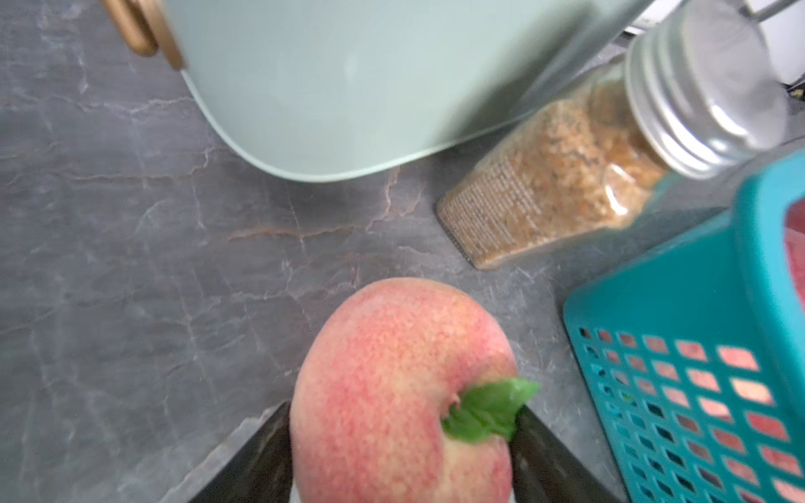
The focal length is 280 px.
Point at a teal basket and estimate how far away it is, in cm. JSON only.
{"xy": [686, 329], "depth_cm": 10.5}
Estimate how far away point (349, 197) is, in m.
0.15
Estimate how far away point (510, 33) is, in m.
0.09
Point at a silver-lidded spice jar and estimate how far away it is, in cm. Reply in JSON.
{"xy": [683, 107], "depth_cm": 6.7}
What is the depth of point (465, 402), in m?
0.08
